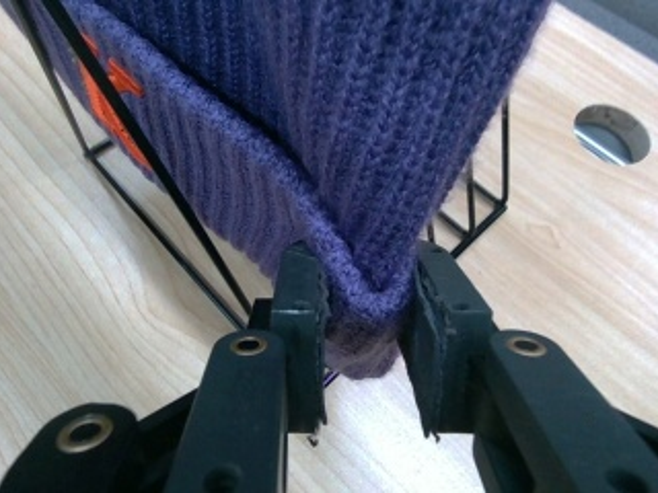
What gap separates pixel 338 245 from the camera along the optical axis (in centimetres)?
8.0

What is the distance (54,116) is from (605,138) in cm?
34.8

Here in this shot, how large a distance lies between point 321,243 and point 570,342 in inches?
7.80

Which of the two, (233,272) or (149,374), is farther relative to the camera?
(233,272)

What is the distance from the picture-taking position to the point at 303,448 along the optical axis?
0.652 ft

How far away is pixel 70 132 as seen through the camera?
26.5 centimetres

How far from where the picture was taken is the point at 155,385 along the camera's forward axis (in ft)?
0.677

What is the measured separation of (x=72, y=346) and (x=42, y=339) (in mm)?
16

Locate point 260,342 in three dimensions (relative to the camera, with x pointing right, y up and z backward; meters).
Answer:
(-0.010, -0.014, -0.067)

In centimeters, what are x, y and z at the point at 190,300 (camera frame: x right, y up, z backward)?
(-7.0, -2.8, -22.5)

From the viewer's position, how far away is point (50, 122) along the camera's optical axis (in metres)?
0.268

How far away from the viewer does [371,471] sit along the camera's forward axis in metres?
0.196

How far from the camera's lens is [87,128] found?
0.266m

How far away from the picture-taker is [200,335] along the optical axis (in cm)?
21.8

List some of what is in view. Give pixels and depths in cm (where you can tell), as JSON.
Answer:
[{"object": "orange letter", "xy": [124, 83]}, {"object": "table", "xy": [611, 134], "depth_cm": 29.0}]

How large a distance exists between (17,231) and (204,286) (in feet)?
0.356

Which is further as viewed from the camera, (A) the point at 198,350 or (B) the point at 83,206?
(B) the point at 83,206

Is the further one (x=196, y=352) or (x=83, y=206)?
(x=83, y=206)
